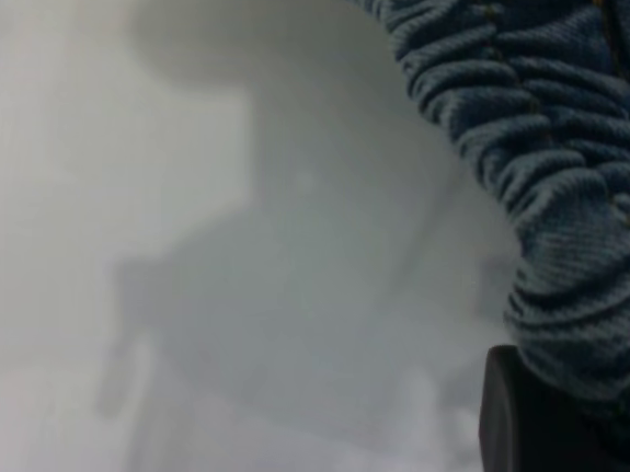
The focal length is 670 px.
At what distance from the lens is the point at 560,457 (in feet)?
0.292

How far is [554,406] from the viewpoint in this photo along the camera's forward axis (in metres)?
0.103

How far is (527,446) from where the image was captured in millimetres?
92

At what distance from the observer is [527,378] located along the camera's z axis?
111 mm

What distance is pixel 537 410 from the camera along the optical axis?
0.102 m
